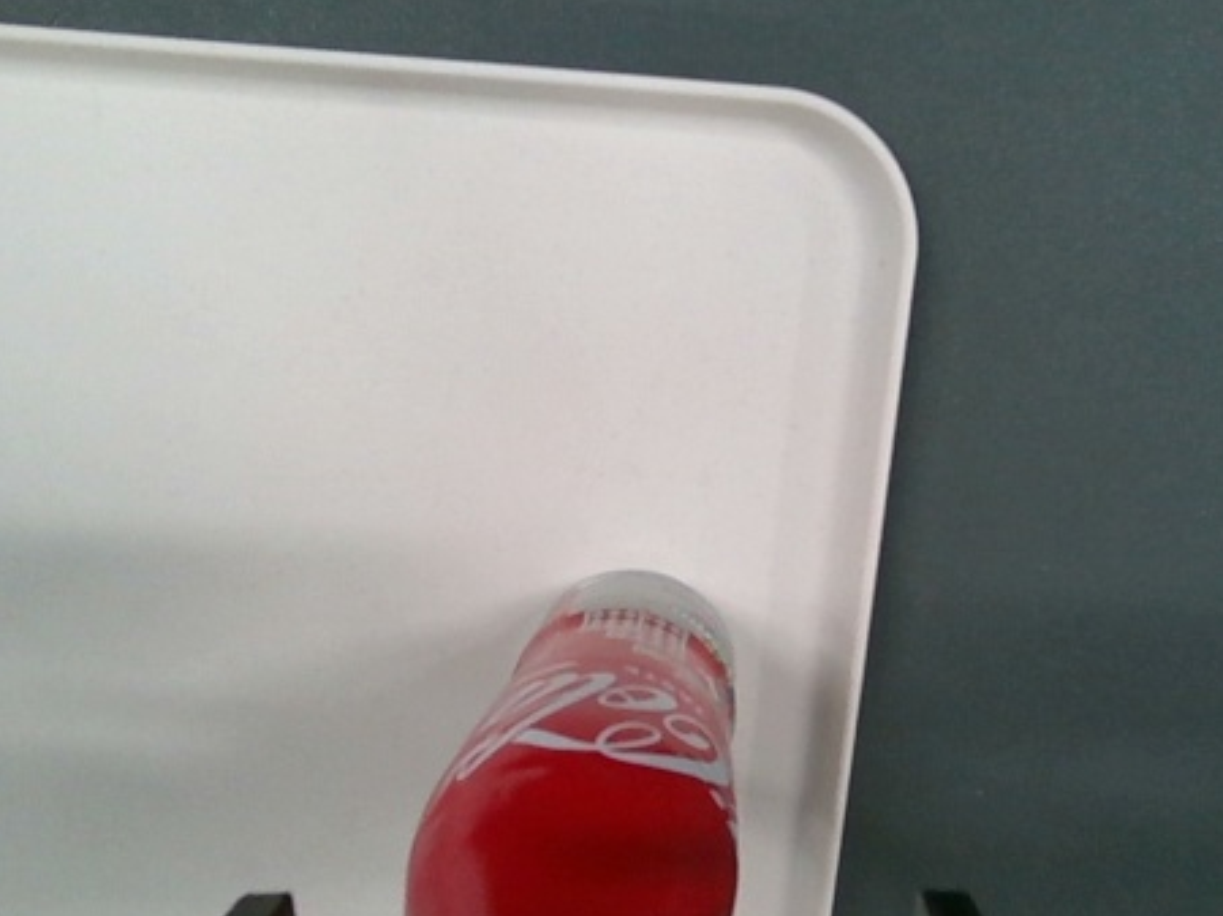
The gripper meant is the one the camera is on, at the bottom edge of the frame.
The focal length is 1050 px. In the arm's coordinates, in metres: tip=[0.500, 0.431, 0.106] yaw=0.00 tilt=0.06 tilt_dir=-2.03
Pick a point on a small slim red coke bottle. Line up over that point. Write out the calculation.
Small slim red coke bottle: at (596, 827)
Going straight down, the gripper lands at: (597, 912)
Error right in the image ≈ 0.001 m
Error up in the image ≈ 0.016 m
Image right, in the arm's axes = (cos(yaw), sin(yaw)) = (cos(0.00), sin(0.00)) = (1.000, 0.000)
Image up, in the arm's axes = (-sin(yaw), cos(yaw)) = (0.000, 1.000)
Move = error right * image right + error up * image up = 0.001 * (1.000, 0.000) + 0.016 * (0.000, 1.000) = (0.001, 0.016) m
New position = tip + move = (0.500, 0.431) + (0.001, 0.016) = (0.501, 0.447) m
Length of the move = sqrt(0.001^2 + 0.016^2) = 0.016 m
Lined up to begin with (within 0.02 m)? 0.016 < 0.02, so yes
